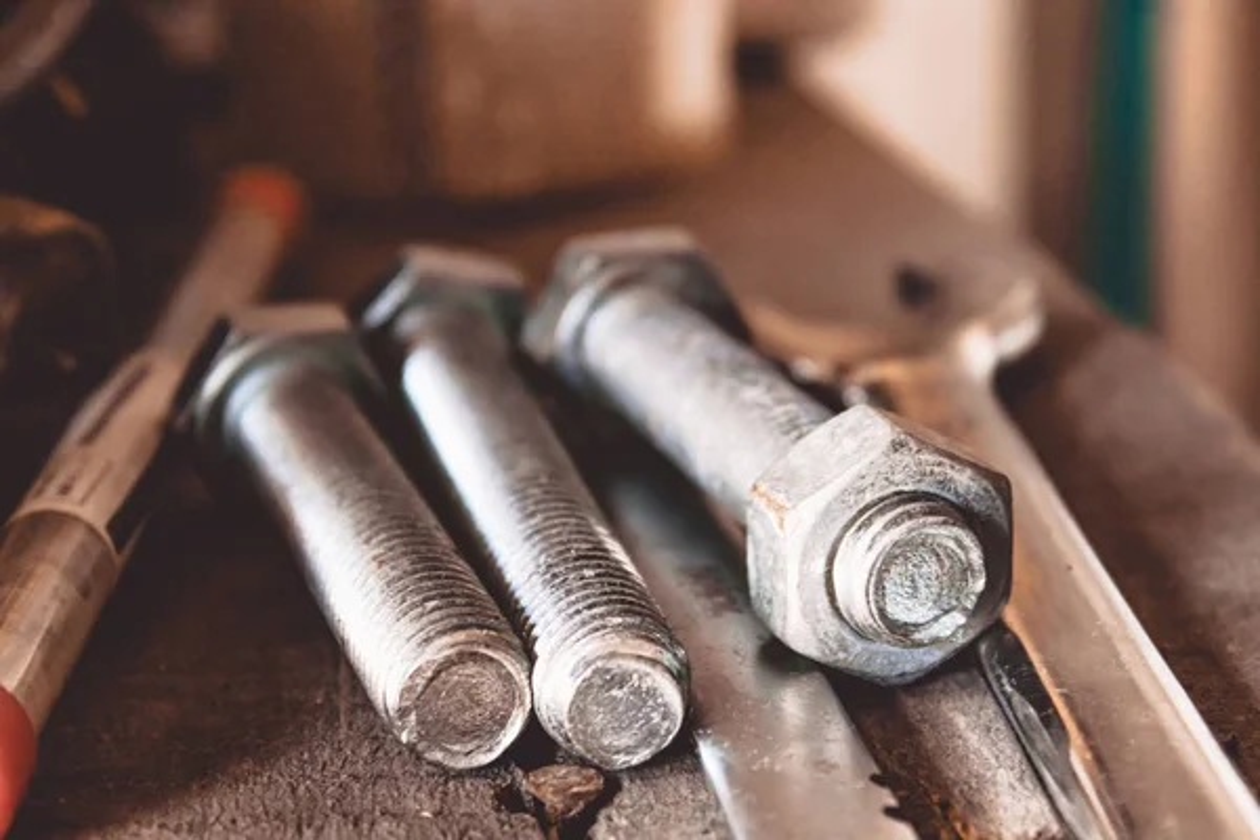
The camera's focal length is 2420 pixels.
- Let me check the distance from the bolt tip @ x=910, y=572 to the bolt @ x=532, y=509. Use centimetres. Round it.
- 4 centimetres
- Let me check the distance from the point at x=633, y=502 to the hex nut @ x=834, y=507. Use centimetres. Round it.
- 5 centimetres
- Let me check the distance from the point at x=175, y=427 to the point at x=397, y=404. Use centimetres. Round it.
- 3 centimetres
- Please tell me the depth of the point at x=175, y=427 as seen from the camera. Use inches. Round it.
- 12 inches
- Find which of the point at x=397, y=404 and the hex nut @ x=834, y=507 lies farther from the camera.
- The point at x=397, y=404
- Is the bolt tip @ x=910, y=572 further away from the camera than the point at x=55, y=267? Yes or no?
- No
